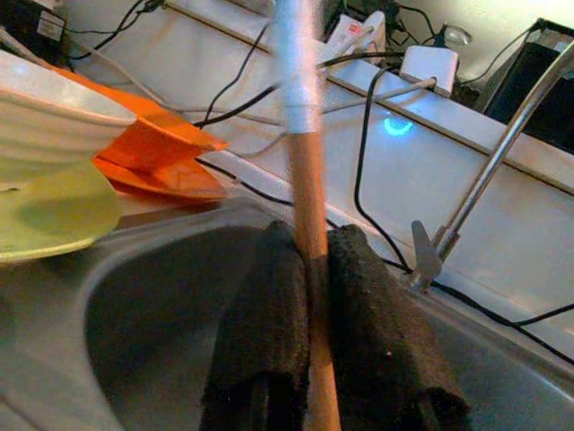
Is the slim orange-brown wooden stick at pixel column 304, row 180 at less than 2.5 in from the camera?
no

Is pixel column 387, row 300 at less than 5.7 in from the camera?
yes

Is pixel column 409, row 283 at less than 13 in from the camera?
no

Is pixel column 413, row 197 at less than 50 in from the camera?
yes

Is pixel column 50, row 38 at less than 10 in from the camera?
no

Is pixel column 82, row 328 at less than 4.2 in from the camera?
no

